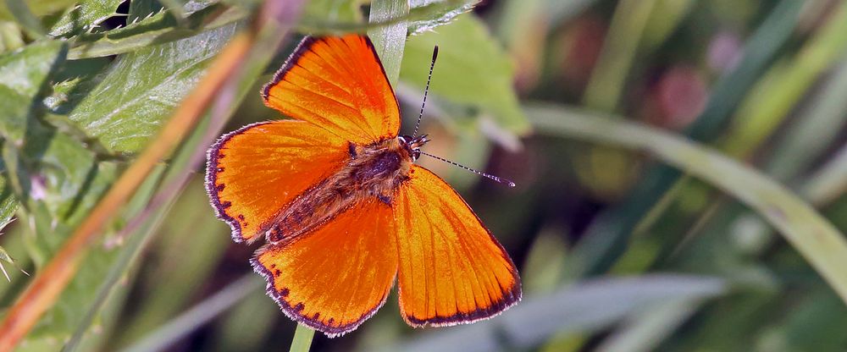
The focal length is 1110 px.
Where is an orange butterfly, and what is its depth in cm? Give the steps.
Pixel: (353, 202)
Edge pixels: (262, 90), (460, 321)
Apparent span = sqrt((460 - 262)**2 + (321 - 90)**2) = 304 px
Physical span ~ 2.9 cm
Depth = focal length * physical span / apparent span = 1110 * 2.9 / 304 = 10.6 cm
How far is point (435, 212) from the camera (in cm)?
10.9
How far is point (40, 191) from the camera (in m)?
0.07
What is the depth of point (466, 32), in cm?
11.6
